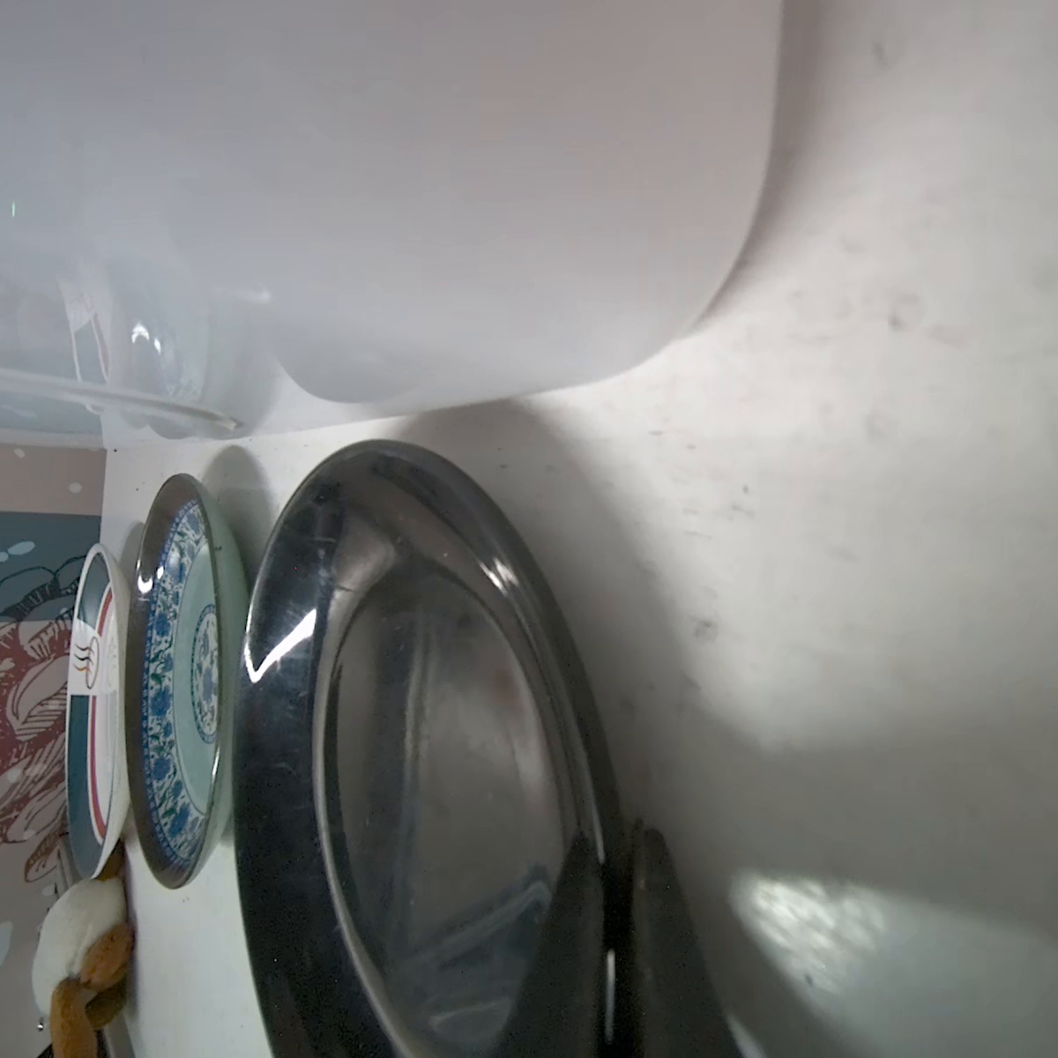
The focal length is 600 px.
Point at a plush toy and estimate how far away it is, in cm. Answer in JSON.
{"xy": [82, 960], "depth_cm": 32.1}
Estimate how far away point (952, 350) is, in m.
0.069
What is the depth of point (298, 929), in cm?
15.6
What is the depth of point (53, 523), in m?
0.513
